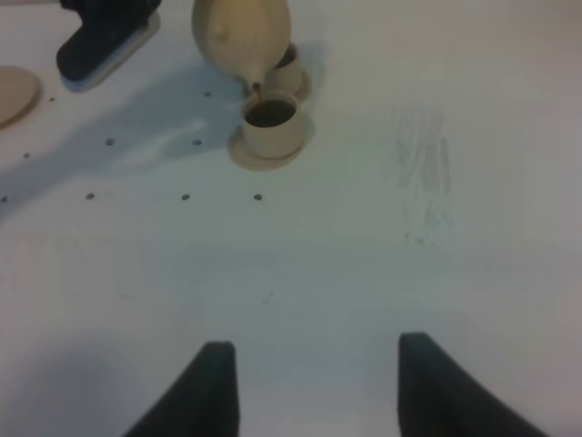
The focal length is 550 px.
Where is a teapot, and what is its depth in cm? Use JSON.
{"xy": [241, 35], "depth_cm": 41.9}
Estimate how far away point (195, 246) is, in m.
0.44
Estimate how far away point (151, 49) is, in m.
0.64
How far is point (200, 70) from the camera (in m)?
0.61
